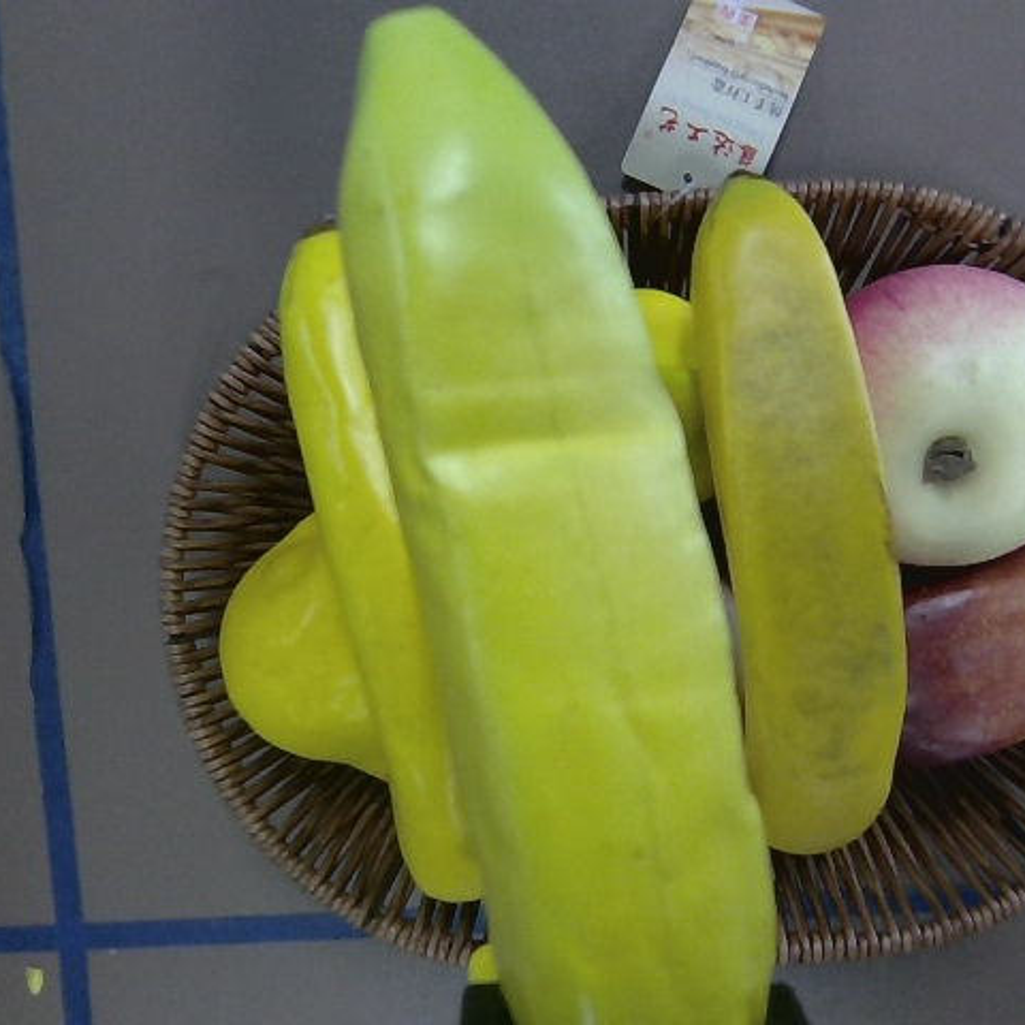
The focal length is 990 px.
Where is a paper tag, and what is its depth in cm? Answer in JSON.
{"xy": [729, 84], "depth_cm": 31.3}
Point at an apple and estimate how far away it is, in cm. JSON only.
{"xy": [979, 379], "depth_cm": 24.5}
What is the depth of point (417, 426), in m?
0.126
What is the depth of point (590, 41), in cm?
32.1
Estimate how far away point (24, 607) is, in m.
0.341
